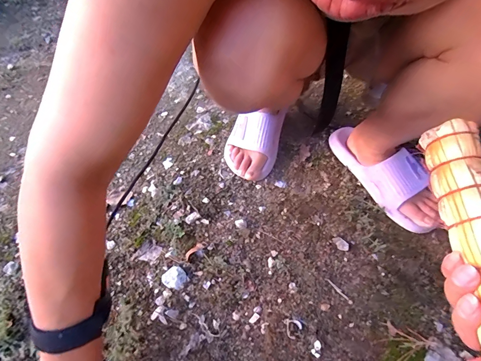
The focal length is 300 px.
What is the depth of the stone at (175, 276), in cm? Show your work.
Opposite edges: (165, 286), (183, 269)
True span ≈ 4.1 cm
Apparent span = √((183 - 165)² + (286 - 269)²) = 25 px
Distance from the camera = focal length · true span / apparent span = 300 · 4.1 / 25 = 49.2 cm
